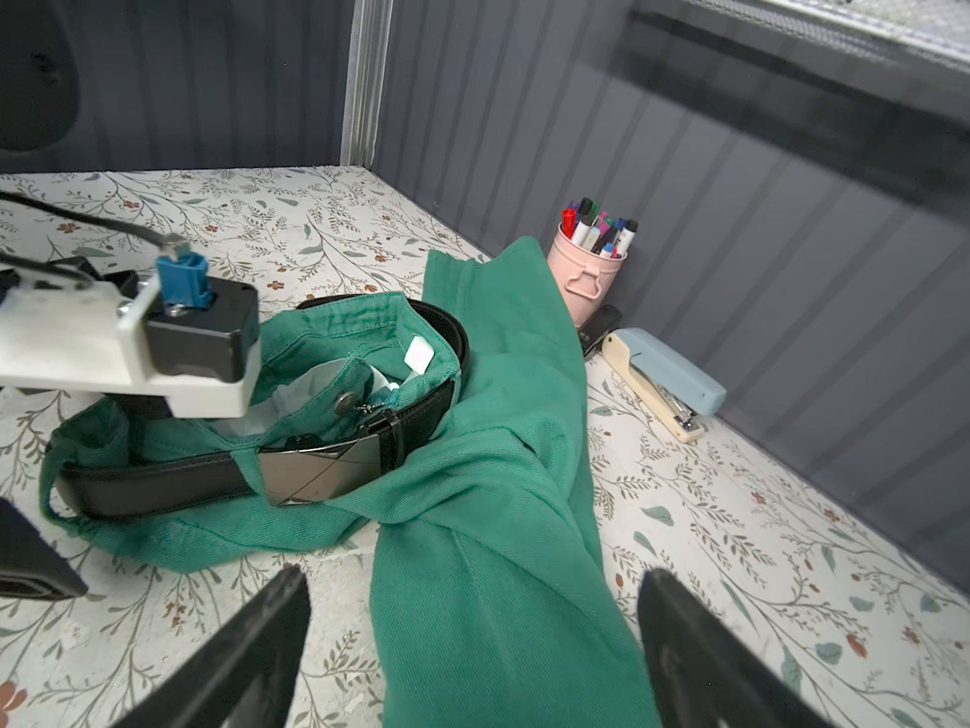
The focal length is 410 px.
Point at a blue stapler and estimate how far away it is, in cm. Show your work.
Location: (672, 385)
Edges: (605, 338), (705, 417)
Size in pixels = √((705 - 605)² + (417 - 338)²) = 127 px
Physical size ≈ 14.5 cm
Depth = focal length · physical size / size in pixels = 410 · 14.5 / 127 = 46.8 cm
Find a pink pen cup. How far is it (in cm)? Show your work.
Location: (582, 271)
Edges: (551, 270), (607, 291)
Size in pixels = √((607 - 551)² + (291 - 270)²) = 60 px
Physical size ≈ 7.3 cm
Depth = focal length · physical size / size in pixels = 410 · 7.3 / 60 = 49.9 cm
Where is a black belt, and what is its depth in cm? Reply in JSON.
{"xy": [311, 471], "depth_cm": 24.3}
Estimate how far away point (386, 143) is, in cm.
78.8
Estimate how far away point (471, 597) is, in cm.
20.9
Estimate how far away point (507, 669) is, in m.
0.183
